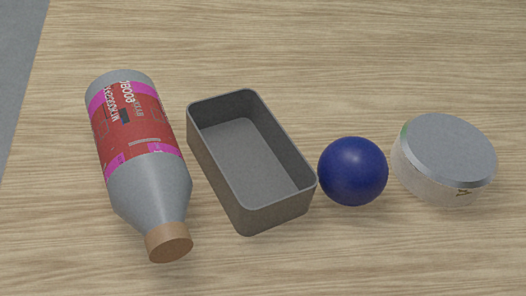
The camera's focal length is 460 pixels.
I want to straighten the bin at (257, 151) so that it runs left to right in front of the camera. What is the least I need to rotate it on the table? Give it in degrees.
62
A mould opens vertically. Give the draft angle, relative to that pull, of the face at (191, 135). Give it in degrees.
0
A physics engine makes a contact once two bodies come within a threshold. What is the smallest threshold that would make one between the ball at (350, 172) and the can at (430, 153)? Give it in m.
0.022
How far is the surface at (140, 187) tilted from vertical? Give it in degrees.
55
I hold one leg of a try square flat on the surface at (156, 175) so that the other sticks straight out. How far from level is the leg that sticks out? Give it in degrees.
61
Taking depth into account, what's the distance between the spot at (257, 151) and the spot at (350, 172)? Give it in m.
0.095
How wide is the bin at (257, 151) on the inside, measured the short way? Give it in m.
0.063
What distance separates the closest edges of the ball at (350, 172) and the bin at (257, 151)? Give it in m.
0.006
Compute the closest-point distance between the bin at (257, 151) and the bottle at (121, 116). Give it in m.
0.015
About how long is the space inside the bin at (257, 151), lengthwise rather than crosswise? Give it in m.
0.113
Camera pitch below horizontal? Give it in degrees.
49
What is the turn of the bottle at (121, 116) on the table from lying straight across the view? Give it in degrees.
67
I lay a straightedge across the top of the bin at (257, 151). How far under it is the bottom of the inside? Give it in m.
0.036
